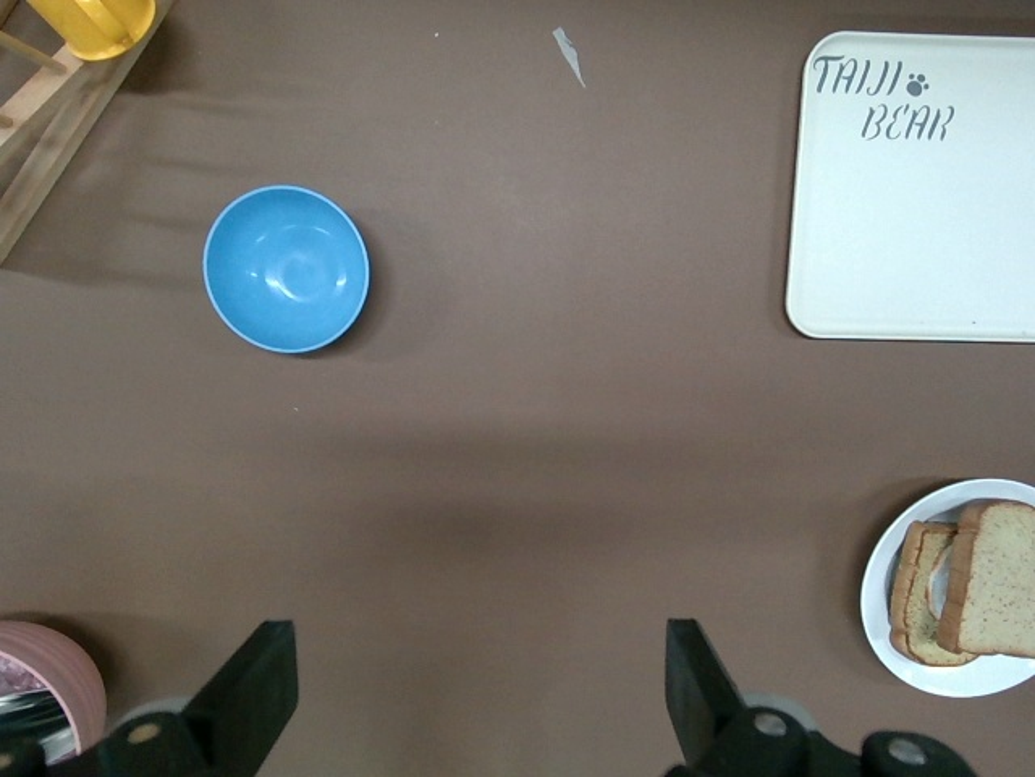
How much is the width of the blue bowl in inches?
Answer: 5.2 inches
What depth would a depth sensor at the camera report for the blue bowl in inches?
Answer: 21.3 inches
Find the distance between the bread located at (990, 602) and the blue bowl located at (285, 254). Use inches.
Answer: 27.4 inches
